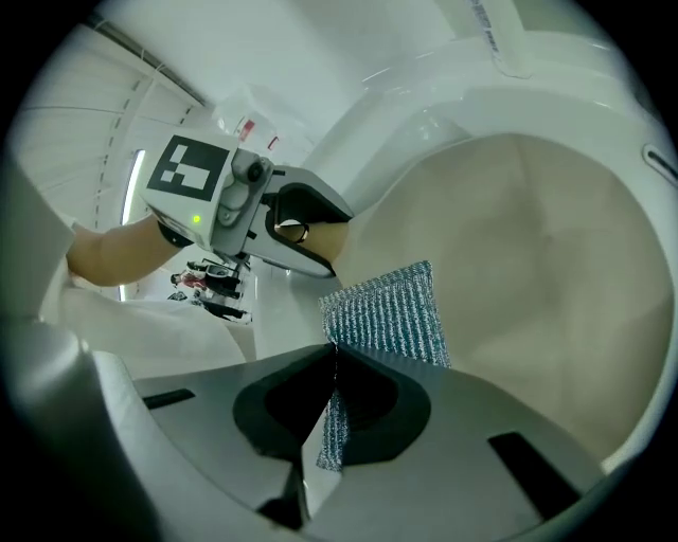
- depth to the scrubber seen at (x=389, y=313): 0.108 m
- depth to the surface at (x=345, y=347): 0.101 m
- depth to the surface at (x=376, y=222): 0.161 m
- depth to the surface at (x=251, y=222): 0.132 m
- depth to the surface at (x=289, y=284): 0.198 m
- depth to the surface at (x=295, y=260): 0.146 m
